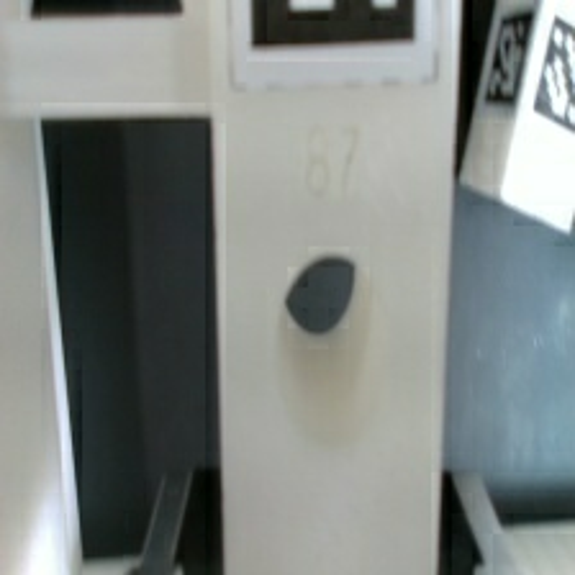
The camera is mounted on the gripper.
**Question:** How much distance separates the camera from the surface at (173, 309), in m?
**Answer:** It's 0.185m away.

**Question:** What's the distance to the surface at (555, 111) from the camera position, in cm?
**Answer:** Its depth is about 14.6cm.

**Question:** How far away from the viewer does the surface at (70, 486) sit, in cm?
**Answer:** Close to 19.2cm.

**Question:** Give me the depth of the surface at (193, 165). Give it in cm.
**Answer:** Maybe 17.7cm.

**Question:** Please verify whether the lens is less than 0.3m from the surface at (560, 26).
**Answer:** yep

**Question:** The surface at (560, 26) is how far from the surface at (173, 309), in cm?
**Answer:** Best guess: 16.5cm.

